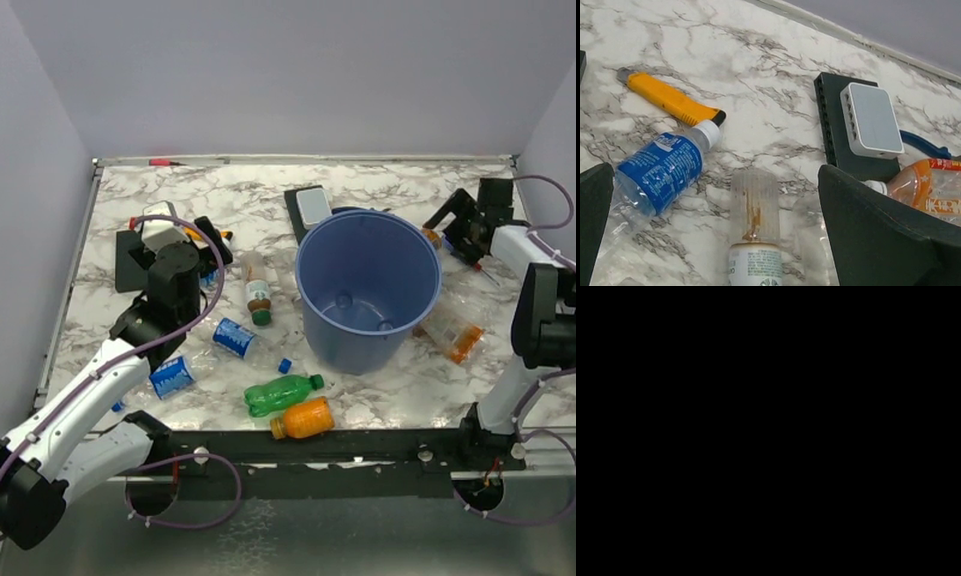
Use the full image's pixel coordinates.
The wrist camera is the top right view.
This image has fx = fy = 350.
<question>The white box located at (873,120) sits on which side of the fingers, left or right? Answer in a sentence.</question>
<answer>The lateral correction needed for the white box located at (873,120) is to the right.</answer>
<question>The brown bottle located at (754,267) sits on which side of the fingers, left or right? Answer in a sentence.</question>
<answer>The lateral correction needed for the brown bottle located at (754,267) is to the right.</answer>
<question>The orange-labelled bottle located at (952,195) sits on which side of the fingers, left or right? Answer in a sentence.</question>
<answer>The lateral correction needed for the orange-labelled bottle located at (952,195) is to the right.</answer>
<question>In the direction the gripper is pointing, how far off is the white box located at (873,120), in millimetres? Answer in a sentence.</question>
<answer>The approach depth from the fingertips to the white box located at (873,120) is about 226 mm.</answer>
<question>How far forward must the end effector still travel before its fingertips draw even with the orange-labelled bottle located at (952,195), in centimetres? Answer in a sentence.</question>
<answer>To be level with the orange-labelled bottle located at (952,195), the gripper must still advance 13.5 cm.</answer>
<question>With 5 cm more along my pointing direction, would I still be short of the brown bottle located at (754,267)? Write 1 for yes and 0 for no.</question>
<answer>0</answer>
